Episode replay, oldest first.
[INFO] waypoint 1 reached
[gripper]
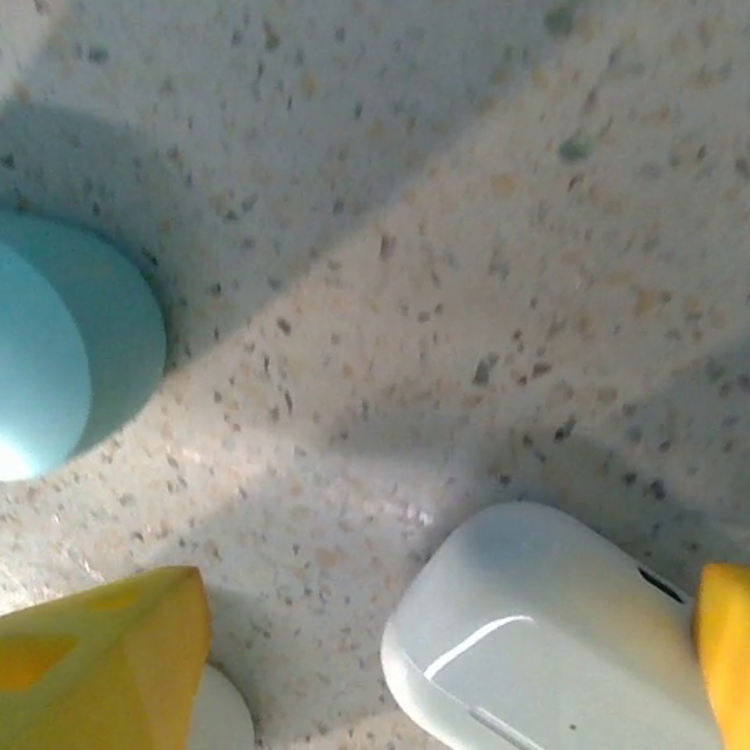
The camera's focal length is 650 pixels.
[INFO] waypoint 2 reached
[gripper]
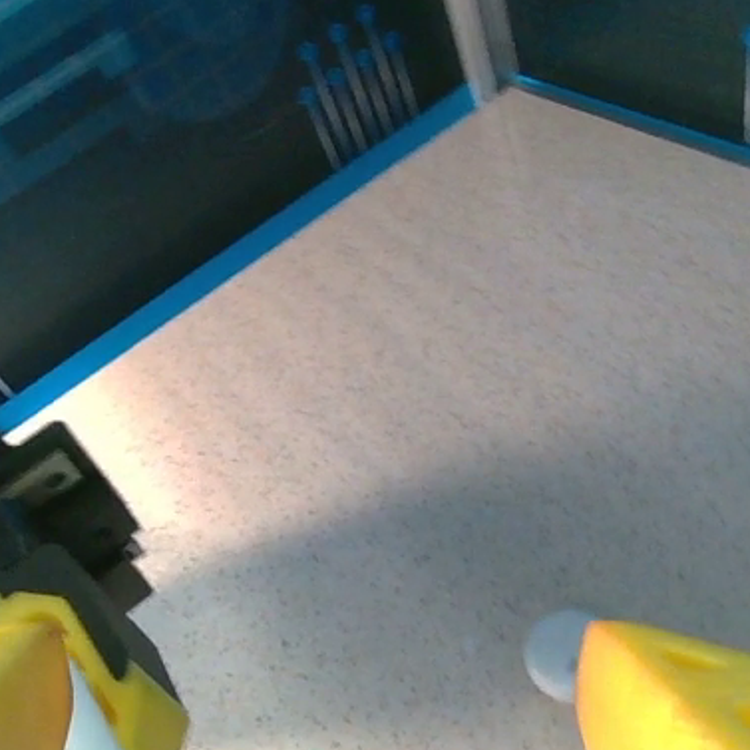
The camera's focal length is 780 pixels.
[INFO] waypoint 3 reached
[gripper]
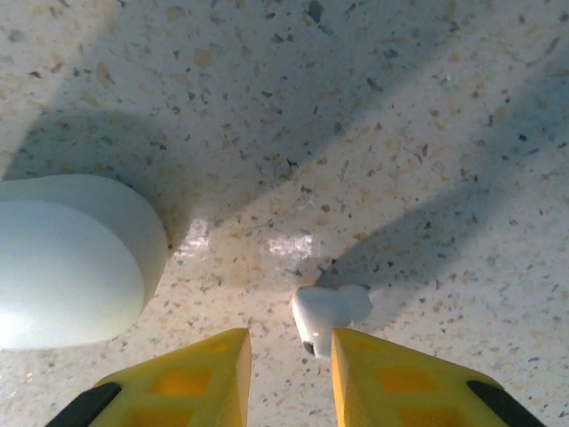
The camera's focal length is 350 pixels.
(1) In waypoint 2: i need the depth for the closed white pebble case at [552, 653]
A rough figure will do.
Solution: Maybe 41 cm.
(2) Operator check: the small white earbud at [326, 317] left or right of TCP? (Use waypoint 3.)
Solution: Right, I think.
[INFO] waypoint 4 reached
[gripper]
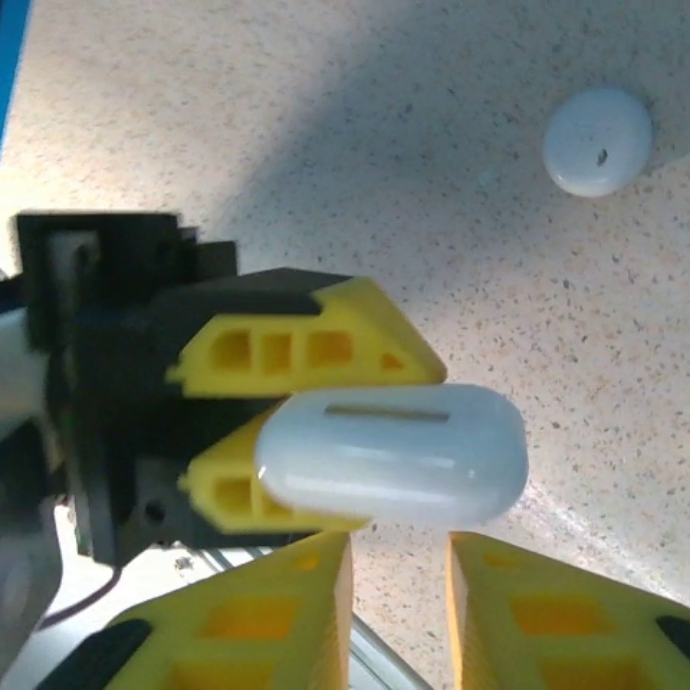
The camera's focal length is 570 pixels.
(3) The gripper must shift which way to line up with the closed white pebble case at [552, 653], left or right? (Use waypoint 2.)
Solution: Right for the closed white pebble case at [552, 653].
